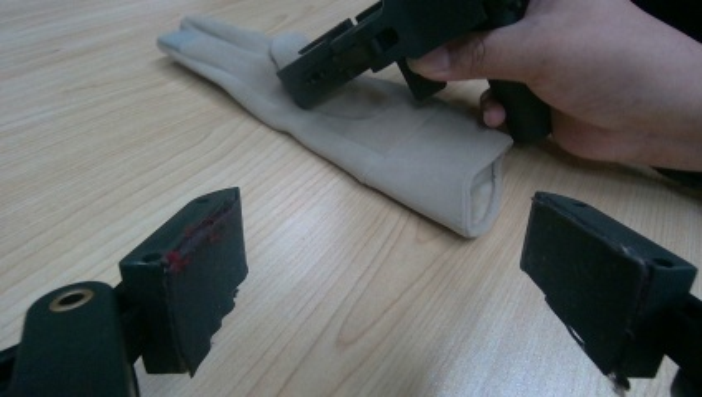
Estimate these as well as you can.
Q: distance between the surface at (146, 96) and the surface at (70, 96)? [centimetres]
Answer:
around 4 centimetres
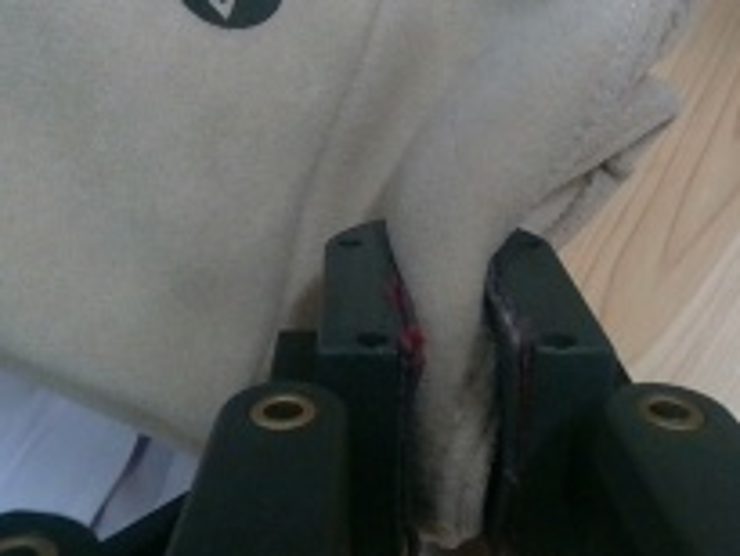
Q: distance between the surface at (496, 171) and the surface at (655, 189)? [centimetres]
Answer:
around 15 centimetres
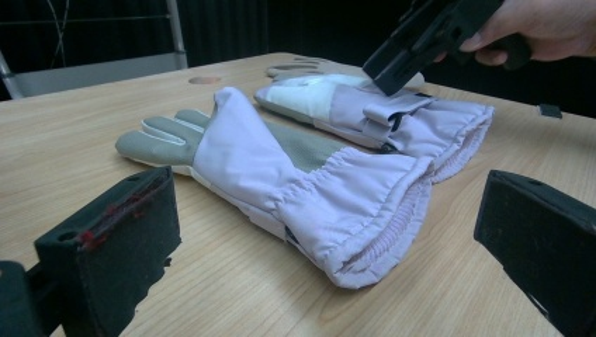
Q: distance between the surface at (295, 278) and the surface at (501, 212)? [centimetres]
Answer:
around 11 centimetres
